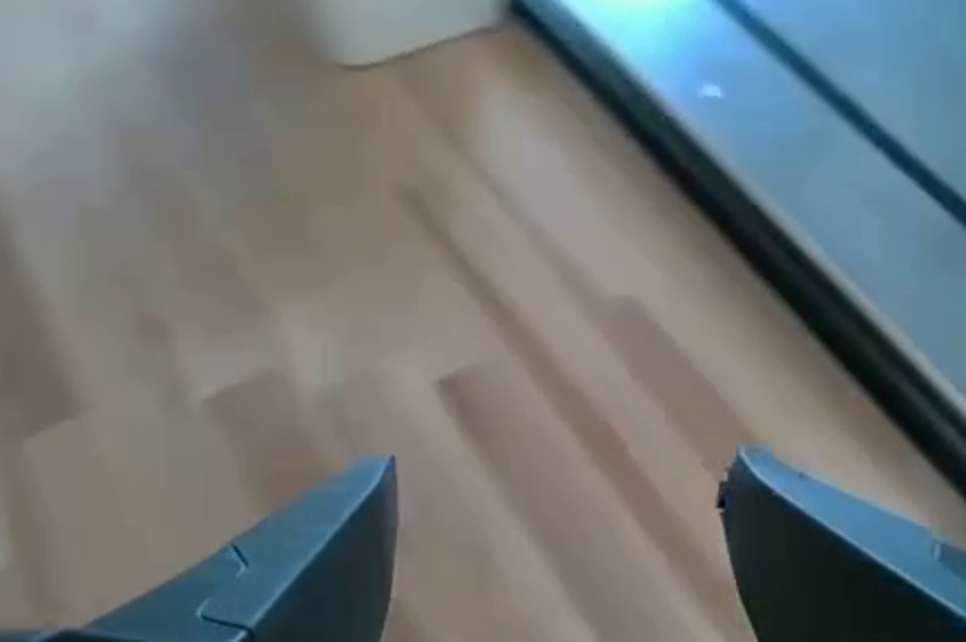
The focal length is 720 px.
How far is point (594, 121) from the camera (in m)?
0.431
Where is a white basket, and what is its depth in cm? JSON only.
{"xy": [384, 10], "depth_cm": 39.9}
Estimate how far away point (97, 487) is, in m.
0.294
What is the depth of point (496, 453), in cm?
32.2
